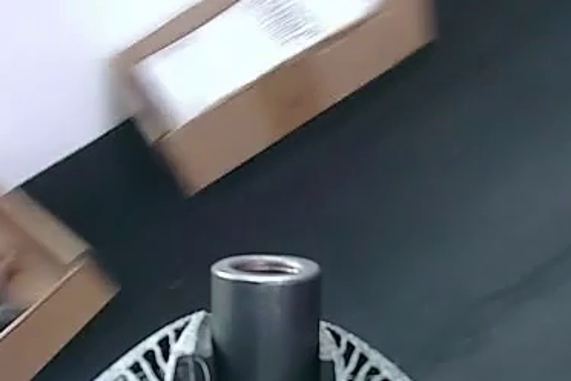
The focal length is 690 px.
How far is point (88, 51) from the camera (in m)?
0.46
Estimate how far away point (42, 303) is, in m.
0.37
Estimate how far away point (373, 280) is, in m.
0.37
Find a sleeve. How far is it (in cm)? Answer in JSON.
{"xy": [267, 363], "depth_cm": 12.0}
